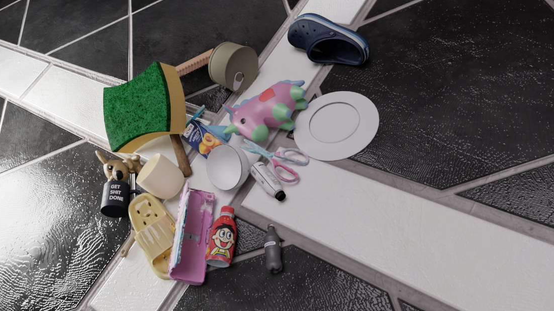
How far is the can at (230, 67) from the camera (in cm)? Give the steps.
Endpoints: (207, 66), (259, 66)
True span ≈ 14.4 cm
Span in pixels = 259 - 207 = 52 px
Focal length ≈ 460 px
Distance from the camera = focal length · true span / span in pixels = 460 · 14.4 / 52 = 127.4 cm
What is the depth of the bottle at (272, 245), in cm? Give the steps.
Endpoints: (270, 224), (275, 273)
True span ≈ 10.8 cm
Span in pixels = √((275 - 270)² + (273 - 224)²) = 49 px
Distance from the camera = focal length · true span / span in pixels = 460 · 10.8 / 49 = 101.4 cm
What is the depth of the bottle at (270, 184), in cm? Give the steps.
Endpoints: (253, 164), (284, 200)
True span ≈ 11.2 cm
Span in pixels = √((284 - 253)² + (200 - 164)²) = 48 px
Distance from the camera = focal length · true span / span in pixels = 460 · 11.2 / 48 = 107.3 cm
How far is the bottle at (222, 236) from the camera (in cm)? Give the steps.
Endpoints: (228, 205), (217, 267)
True span ≈ 14.3 cm
Span in pixels = √((228 - 217)² + (267 - 205)²) = 63 px
Distance from the camera = focal length · true span / span in pixels = 460 · 14.3 / 63 = 104.4 cm
